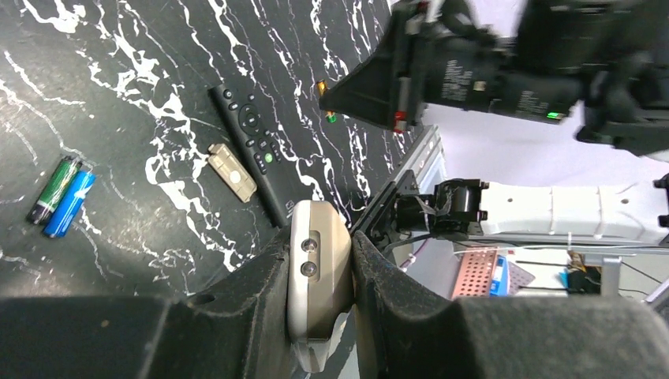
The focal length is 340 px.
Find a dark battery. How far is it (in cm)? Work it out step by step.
Pixel: (52, 193)
Opposite edges: (34, 223), (74, 157)
Apparent size = √((74 − 34)² + (223 − 157)²) = 77 px
Real size ≈ 4.4 cm
Distance from the camera = focal length × real size / apparent size = 340 × 4.4 / 77 = 19.4 cm
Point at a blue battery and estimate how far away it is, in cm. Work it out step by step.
Pixel: (65, 211)
Opposite edges: (51, 237), (88, 172)
Apparent size = √((88 − 51)² + (237 − 172)²) = 75 px
Real size ≈ 4.3 cm
Distance from the camera = focal length × real size / apparent size = 340 × 4.3 / 75 = 19.5 cm
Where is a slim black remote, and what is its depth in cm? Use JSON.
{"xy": [256, 145], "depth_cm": 32.5}
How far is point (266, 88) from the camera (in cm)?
35.8
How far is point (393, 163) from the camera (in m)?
0.598
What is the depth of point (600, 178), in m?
0.659
